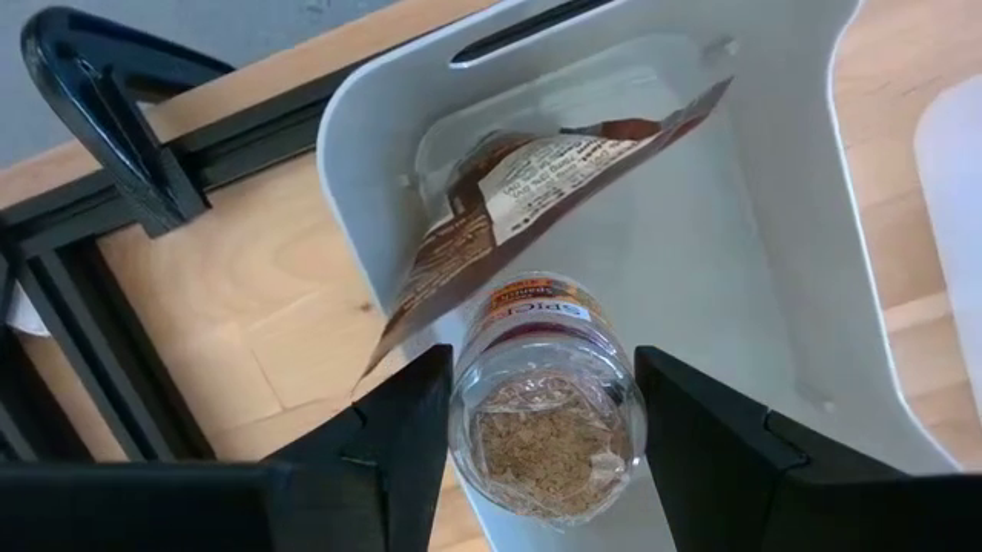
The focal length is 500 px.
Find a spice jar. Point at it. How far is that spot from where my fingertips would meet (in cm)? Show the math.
Where the fingertips would meet: at (541, 367), depth ~ 11.0 cm
Spice jar: at (540, 402), depth ~ 8.8 cm
Forward = object depth - fingertip depth = 8.8 - 11.0 = -2.2 cm
Right of the fingertips ~ -0.2 cm
Down from the fingertips ~ 0.2 cm
Total distance = sqrt(forward**2 + right**2 + down**2) = sqrt((-2.2)**2 + (-0.2)**2 + 0.2**2) = 2.2 cm
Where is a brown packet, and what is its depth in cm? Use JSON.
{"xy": [522, 184], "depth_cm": 13.3}
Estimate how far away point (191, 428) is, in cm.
22.3
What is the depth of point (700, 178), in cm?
19.5
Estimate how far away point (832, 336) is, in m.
0.179
